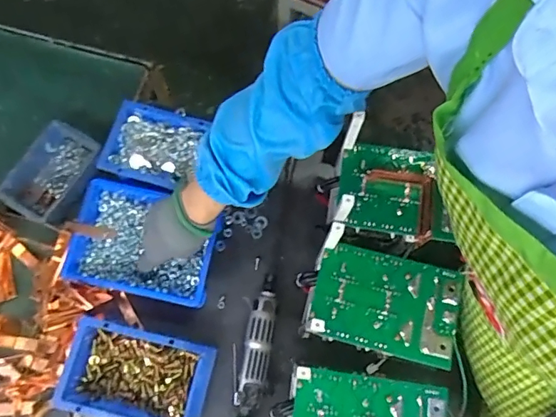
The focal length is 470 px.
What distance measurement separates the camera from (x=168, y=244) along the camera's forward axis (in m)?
0.580

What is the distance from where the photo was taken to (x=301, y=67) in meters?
0.429

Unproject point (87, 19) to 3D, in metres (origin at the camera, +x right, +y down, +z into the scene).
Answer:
(-0.597, -0.591, 1.441)

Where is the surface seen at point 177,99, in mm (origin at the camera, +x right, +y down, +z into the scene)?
(-331, -357, 1521)

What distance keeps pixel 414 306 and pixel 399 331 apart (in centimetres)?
3.4

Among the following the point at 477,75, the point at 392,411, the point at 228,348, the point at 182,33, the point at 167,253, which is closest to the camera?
the point at 477,75

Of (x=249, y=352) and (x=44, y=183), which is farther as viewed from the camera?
(x=44, y=183)

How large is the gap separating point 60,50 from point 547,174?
76.8 cm

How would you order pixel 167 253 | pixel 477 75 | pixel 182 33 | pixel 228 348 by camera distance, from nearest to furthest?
pixel 477 75 → pixel 167 253 → pixel 228 348 → pixel 182 33

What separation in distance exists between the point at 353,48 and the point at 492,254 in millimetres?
189

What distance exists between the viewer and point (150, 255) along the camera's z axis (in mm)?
590

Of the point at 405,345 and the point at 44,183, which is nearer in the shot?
the point at 405,345

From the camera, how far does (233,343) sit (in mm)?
655

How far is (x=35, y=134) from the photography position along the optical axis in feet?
2.484

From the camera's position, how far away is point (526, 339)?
309mm

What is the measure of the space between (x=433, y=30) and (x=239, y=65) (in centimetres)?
141.1

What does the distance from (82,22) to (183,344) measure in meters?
1.244

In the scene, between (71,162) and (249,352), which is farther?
(71,162)

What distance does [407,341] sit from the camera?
21.15 inches

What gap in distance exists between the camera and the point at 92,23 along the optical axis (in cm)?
143.8

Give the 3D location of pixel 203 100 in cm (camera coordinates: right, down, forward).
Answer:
(-25.1, -36.4, 156.5)

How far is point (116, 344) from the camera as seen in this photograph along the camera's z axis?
0.623 metres

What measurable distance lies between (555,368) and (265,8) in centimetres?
167.3
